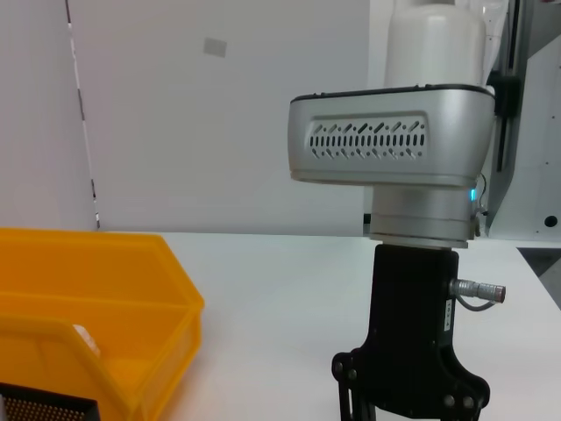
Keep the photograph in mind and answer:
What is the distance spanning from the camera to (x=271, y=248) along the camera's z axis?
72.3 centimetres

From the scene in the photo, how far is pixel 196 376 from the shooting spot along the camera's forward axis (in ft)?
1.513

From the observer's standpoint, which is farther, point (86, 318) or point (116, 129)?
point (116, 129)

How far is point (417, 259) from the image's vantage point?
274mm

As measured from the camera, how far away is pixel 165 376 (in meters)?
0.389

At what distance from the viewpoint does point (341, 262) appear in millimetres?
673

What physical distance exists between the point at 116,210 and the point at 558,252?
5.658 feet

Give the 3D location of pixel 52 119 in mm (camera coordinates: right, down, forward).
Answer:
(-283, -118, 688)

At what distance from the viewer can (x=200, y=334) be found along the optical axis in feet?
1.501

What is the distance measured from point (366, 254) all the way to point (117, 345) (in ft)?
1.129

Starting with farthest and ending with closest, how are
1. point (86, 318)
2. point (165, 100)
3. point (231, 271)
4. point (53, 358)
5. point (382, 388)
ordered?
point (165, 100) > point (231, 271) > point (86, 318) > point (53, 358) > point (382, 388)

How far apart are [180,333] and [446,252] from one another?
227mm

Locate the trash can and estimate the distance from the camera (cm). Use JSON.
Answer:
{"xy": [115, 298], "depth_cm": 46.3}

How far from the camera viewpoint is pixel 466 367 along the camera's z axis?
0.464m

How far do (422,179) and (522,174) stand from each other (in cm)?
187.3

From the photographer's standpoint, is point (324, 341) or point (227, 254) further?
point (227, 254)

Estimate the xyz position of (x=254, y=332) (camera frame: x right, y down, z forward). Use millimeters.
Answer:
(-19, 118, 523)

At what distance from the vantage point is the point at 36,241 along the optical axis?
46.3cm
